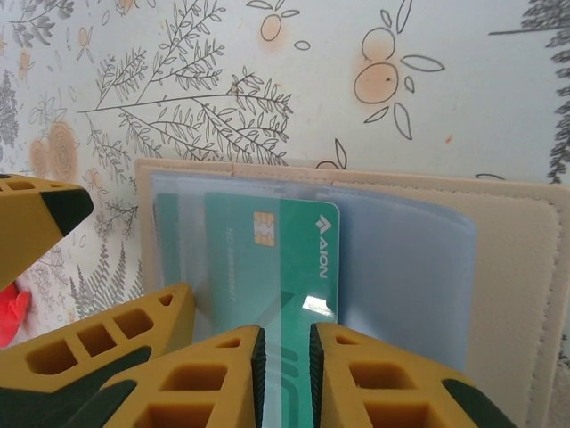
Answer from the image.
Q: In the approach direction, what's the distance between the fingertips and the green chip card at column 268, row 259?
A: The green chip card at column 268, row 259: 0.030 m.
